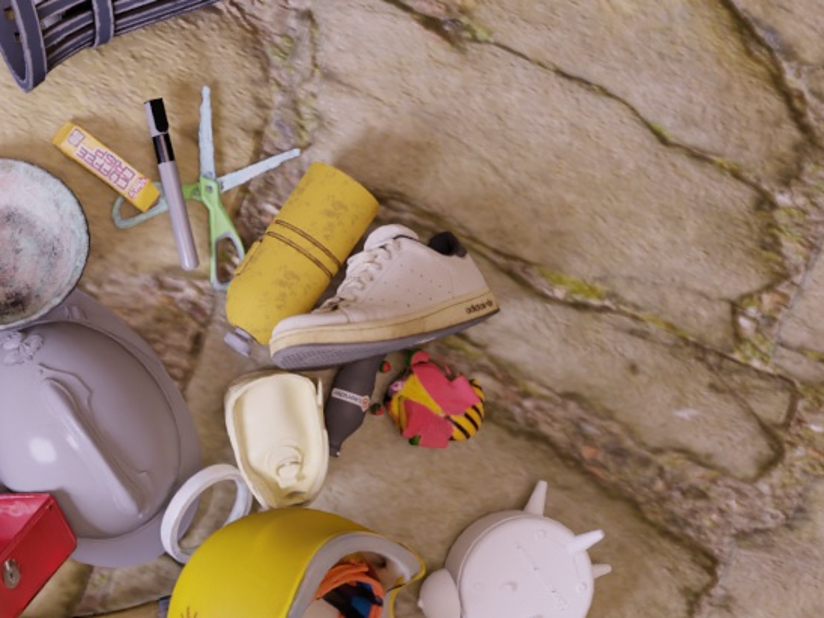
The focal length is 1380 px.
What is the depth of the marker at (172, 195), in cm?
114.9
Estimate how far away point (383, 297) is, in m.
1.087
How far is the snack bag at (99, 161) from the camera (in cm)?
114.2
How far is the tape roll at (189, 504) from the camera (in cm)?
117.3
